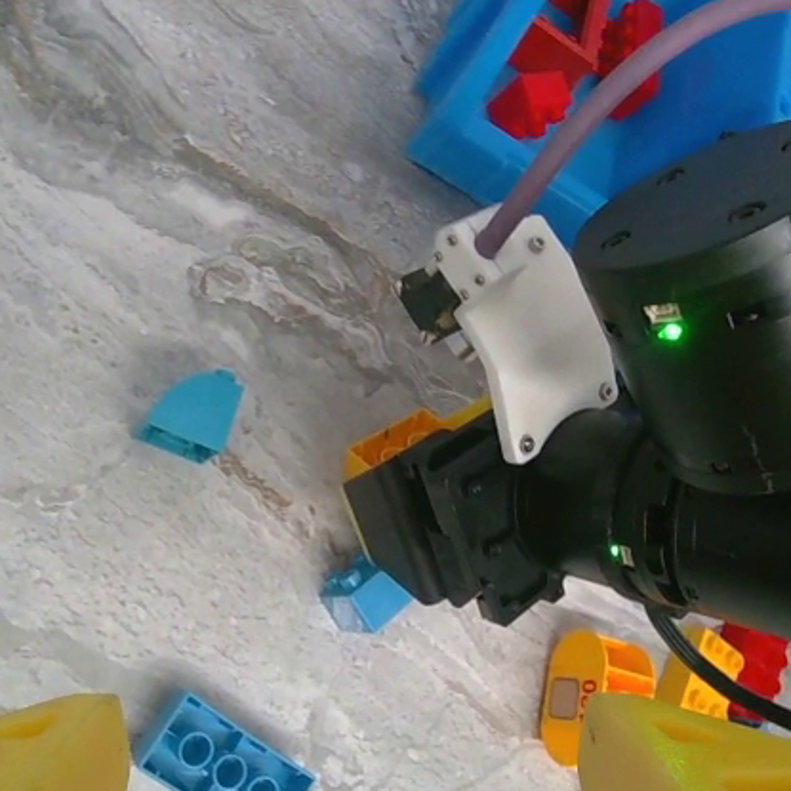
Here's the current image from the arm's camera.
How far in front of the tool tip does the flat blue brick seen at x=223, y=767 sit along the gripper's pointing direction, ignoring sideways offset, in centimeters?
13.5 centimeters
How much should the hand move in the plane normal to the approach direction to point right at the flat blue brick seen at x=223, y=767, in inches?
Left by 1.9 inches, then down by 6.2 inches
